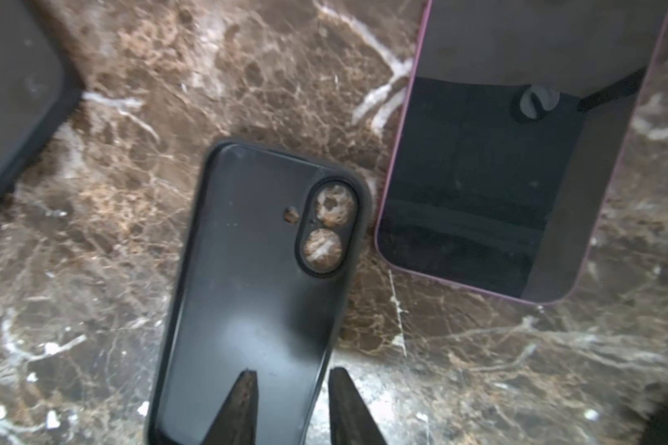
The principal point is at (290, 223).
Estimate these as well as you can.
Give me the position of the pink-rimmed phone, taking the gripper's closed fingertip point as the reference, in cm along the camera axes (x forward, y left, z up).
(0.3, -8.1, 7.5)

